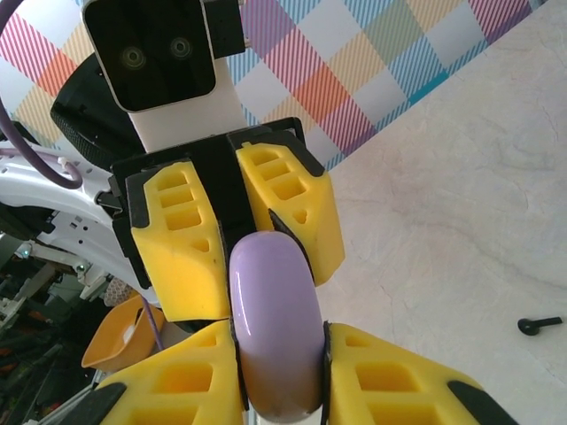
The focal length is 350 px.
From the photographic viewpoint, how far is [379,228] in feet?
1.72

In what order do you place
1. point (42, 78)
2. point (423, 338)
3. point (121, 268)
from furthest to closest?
point (42, 78), point (121, 268), point (423, 338)

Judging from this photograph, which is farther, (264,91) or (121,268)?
(264,91)

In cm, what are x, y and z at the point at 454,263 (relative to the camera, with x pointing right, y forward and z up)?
(20.4, 40.3, -5.8)

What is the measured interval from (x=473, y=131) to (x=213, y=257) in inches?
21.20

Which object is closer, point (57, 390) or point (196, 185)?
point (196, 185)

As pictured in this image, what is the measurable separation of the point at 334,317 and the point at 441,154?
0.970 ft

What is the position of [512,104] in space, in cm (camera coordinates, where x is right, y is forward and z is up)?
(33.4, 49.4, 15.7)

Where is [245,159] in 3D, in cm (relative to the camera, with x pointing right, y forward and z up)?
(-1.3, 13.1, 2.0)

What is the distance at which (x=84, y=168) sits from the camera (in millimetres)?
313

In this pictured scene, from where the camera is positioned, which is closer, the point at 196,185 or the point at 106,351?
the point at 196,185

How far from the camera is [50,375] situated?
10.113ft

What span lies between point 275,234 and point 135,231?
0.149ft

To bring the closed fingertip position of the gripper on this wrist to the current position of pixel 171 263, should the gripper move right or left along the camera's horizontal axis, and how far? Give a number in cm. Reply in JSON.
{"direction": "left", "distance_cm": 3.2}

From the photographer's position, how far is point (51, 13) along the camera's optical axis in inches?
23.64

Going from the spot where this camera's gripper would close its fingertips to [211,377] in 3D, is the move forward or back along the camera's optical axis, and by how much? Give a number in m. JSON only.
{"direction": "back", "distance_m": 0.027}

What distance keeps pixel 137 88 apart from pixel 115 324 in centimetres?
93.4

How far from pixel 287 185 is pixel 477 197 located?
404 mm

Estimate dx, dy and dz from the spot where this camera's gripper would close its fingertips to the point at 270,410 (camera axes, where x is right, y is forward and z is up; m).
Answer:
(-0.003, -0.016, -0.009)

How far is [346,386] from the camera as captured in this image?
62 mm

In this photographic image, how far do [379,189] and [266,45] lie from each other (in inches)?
13.35

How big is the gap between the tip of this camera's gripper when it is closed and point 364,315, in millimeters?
381

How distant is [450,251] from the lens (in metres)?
0.42

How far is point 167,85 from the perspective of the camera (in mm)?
139

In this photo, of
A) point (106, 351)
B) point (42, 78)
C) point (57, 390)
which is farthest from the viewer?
point (57, 390)

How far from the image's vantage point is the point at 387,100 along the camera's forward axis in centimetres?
72.6

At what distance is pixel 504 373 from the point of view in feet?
1.00
